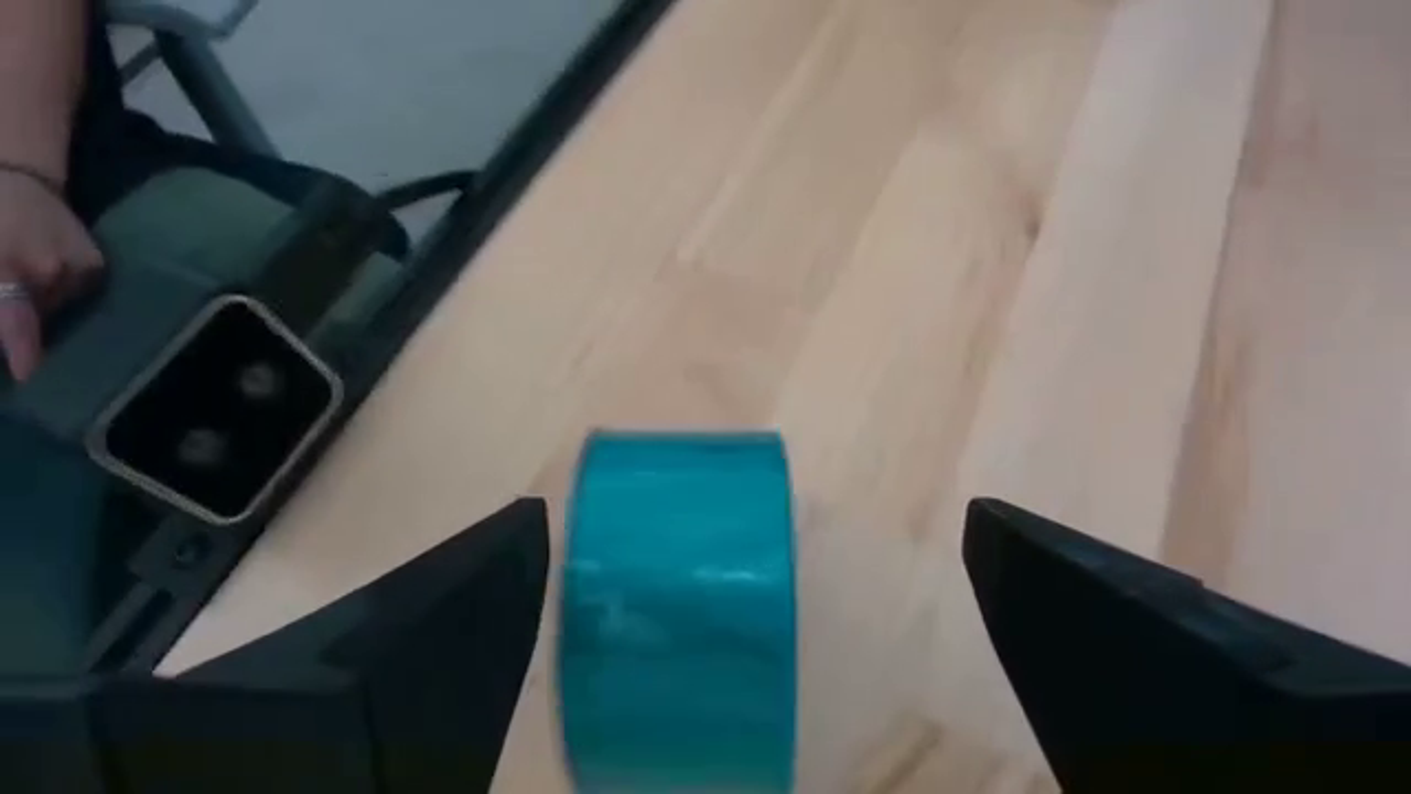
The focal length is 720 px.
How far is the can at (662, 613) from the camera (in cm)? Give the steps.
Physical span ≈ 3.5 cm
Edges: (561, 613), (794, 613)
Apparent span = 794 − 561 = 233 px
Distance = focal length × physical span / apparent span = 720 × 3.5 / 233 = 10.8 cm
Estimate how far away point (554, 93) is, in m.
0.246
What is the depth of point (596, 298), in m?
0.202
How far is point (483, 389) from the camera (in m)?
0.190
